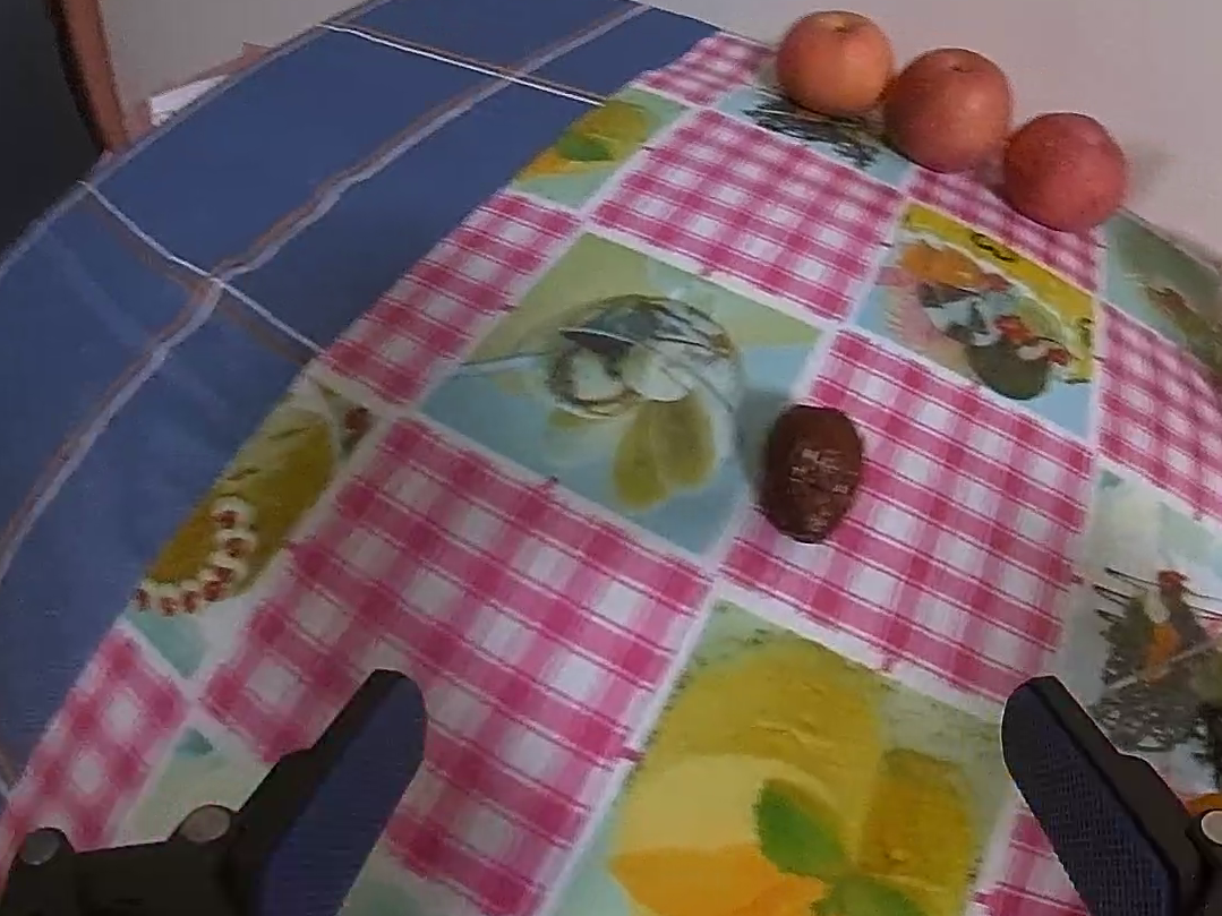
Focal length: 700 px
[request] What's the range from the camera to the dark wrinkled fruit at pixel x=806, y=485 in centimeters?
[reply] 21.3 centimeters
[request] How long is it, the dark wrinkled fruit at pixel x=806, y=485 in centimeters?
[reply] 4.3 centimeters
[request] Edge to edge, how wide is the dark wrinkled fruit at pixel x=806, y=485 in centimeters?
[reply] 3.0 centimeters
